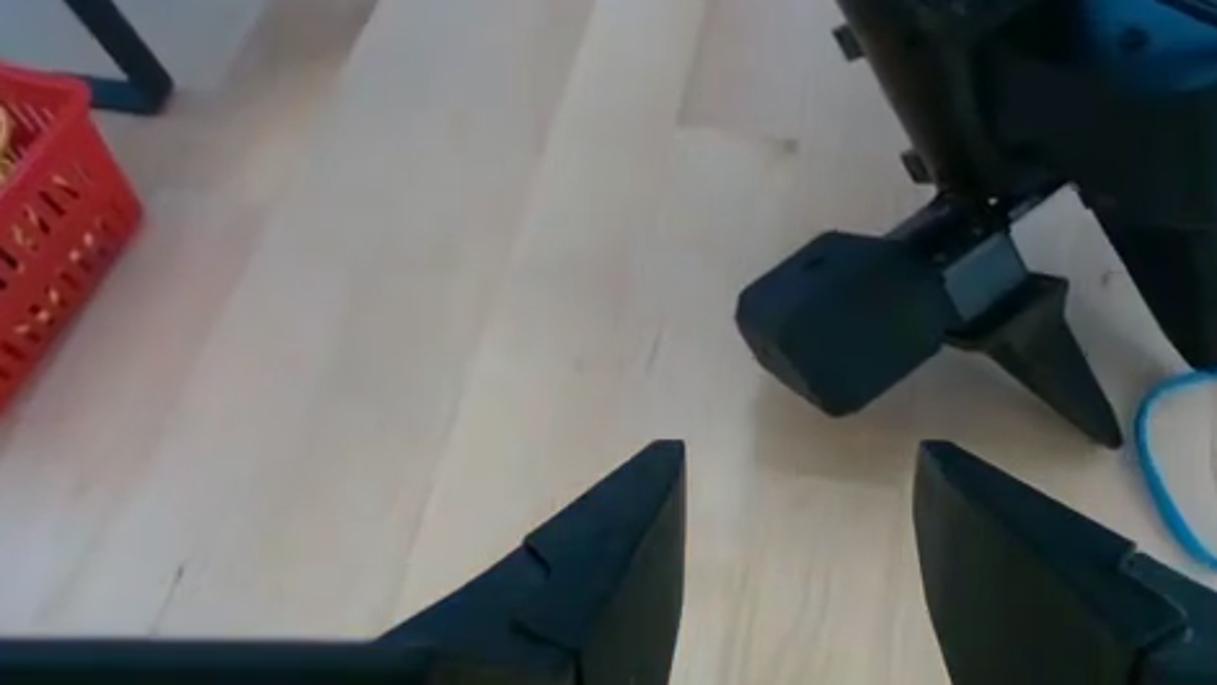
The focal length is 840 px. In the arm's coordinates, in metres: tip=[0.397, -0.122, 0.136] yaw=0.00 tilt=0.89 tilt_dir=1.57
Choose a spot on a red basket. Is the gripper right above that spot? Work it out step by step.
Red basket: pixel (3, 285)
Spot straight below the gripper: (757, 667)
Offset right in the image ≈ -0.229 m
Offset up in the image ≈ 0.102 m
Image right, in the arm's axes = (cos(yaw), sin(yaw)) = (cos(0.00), sin(0.00)) = (1.000, 0.000)
Image up, in the arm's axes = (-sin(yaw), cos(yaw)) = (0.000, 1.000)
Move = offset right × image right + offset up × image up = -0.229 × (1.000, 0.000) + 0.102 × (0.000, 1.000) = (-0.229, 0.102) m
Target = tip + move = (0.397, -0.122) + (-0.229, 0.102) = (0.168, -0.020) m
Distance to move = √((-0.229)² + 0.102²) = 0.251 m
Lined up (within 0.02 m)? 0.251 ≥ 0.02, so no
